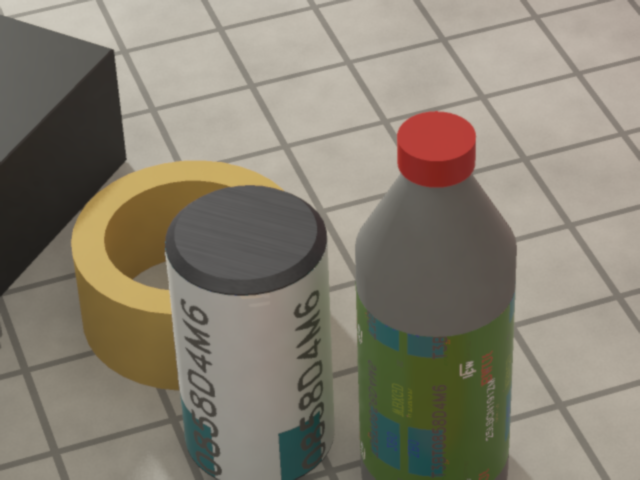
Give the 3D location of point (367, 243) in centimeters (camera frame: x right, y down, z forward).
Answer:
(1.9, 0.1, 85.3)

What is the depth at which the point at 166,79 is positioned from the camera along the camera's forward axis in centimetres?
116.2

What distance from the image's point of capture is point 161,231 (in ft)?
3.414

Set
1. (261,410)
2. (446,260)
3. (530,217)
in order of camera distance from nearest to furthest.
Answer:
(446,260) < (261,410) < (530,217)

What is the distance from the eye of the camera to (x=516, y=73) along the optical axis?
115.7 cm

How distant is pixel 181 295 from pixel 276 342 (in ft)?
0.140

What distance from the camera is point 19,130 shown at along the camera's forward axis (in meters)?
1.018

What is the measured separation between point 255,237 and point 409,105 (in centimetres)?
27.7

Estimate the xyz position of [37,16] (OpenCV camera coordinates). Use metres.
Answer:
(-0.156, -0.124, 1.208)

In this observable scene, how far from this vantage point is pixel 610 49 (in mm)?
1170

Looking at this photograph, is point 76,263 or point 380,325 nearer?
point 380,325

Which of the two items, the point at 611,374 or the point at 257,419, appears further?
the point at 611,374

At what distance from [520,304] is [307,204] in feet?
0.547

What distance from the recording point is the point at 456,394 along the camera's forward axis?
873 mm

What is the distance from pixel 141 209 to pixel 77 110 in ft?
0.208

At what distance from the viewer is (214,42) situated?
1185 mm

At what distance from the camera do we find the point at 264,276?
2.832ft
